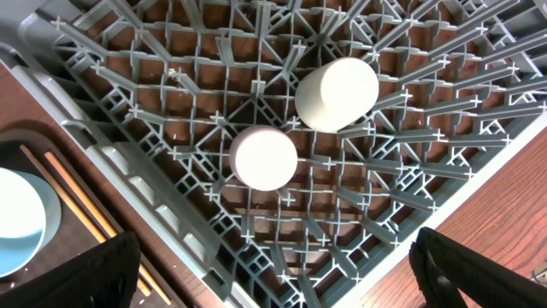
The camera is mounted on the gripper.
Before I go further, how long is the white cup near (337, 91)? roughly 9.1 cm
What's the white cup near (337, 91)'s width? roughly 6.1 cm
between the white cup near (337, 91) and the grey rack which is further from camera the grey rack
